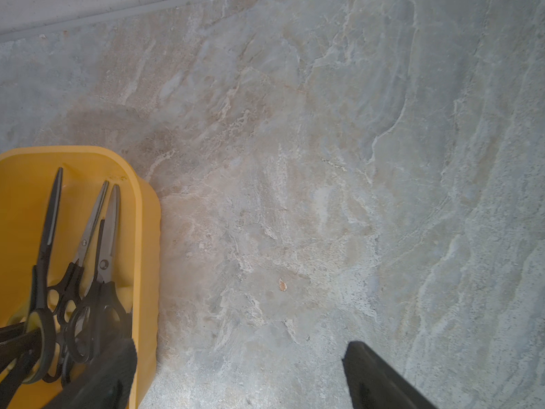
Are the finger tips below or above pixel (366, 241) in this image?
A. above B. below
B

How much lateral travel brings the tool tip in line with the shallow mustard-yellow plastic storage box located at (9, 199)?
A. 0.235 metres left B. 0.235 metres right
A

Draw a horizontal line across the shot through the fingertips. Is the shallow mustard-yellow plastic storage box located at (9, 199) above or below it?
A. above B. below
A

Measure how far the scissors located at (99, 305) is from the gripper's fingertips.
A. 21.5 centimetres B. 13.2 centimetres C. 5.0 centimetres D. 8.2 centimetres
A

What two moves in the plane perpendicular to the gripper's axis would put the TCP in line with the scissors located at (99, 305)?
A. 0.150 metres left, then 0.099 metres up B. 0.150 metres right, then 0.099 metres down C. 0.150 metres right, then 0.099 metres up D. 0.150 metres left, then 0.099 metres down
D

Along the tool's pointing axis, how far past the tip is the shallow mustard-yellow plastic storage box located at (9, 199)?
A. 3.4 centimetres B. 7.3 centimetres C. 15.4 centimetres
C

